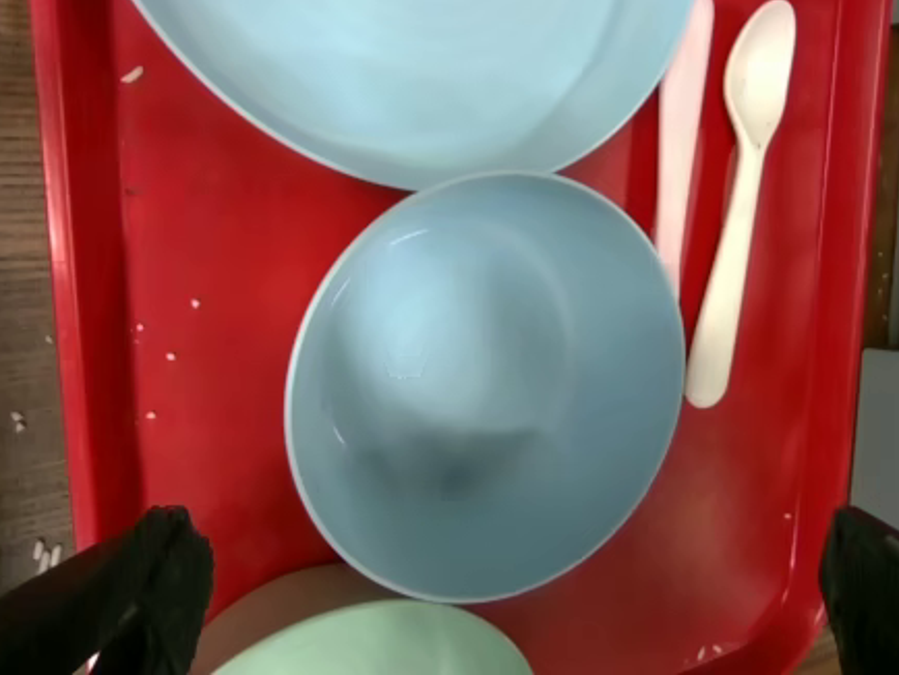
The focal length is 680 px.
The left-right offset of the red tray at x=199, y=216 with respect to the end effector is 86 millimetres left.
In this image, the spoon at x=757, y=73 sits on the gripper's right.
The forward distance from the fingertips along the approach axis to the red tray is 104 millimetres.
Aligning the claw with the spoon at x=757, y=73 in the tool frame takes 92 millimetres right and 39 millimetres up.
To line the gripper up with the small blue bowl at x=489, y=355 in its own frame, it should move 8 millimetres left and 40 millimetres down.
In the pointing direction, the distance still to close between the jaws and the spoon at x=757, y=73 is 198 millimetres.
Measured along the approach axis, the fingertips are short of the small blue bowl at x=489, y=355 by 121 millimetres.
